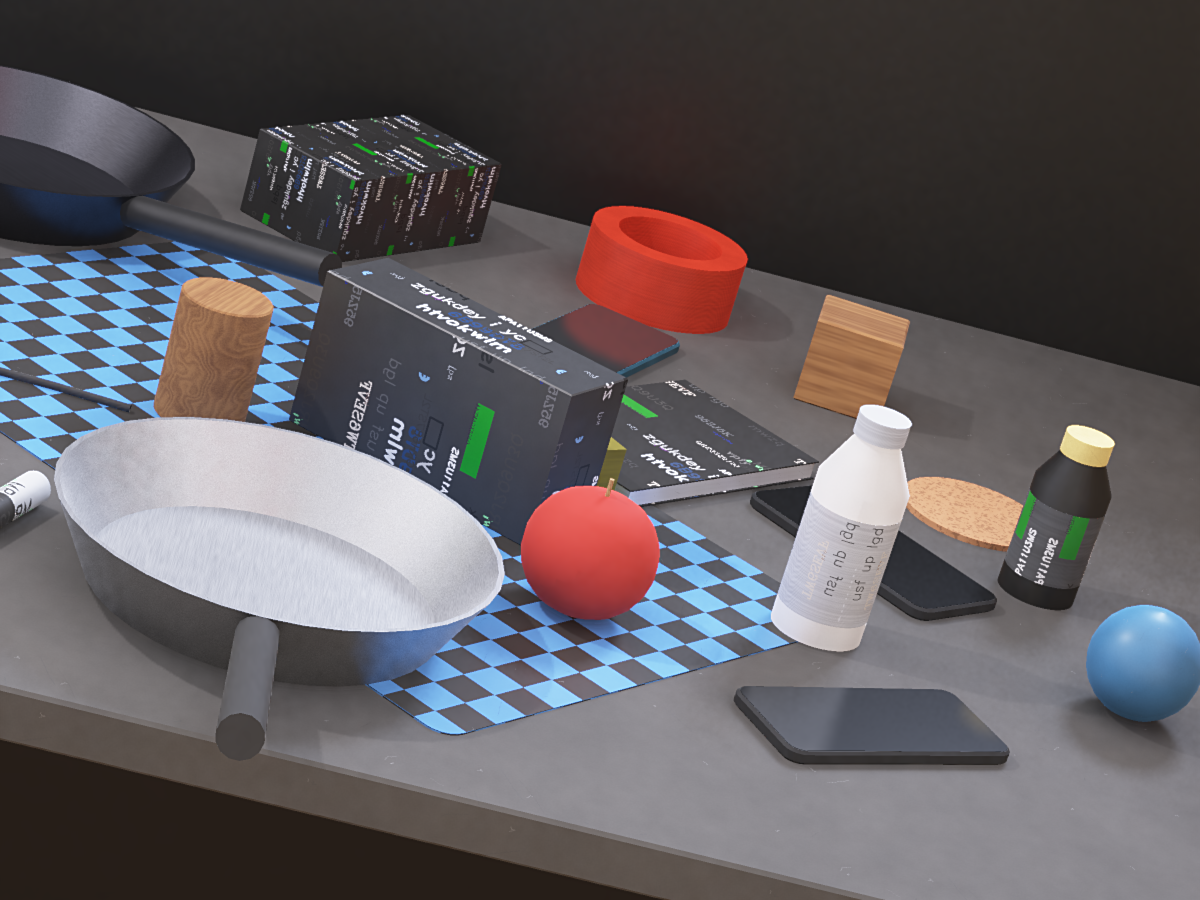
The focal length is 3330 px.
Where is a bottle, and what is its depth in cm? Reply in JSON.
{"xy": [1059, 522], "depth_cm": 201.1}
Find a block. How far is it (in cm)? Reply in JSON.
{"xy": [851, 357], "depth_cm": 223.4}
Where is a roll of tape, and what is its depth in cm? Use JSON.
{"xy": [661, 269], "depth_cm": 229.1}
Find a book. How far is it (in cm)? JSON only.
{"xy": [696, 447], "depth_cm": 208.1}
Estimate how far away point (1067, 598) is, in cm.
203.6
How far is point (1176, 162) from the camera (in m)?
2.46
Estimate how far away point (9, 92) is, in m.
2.29
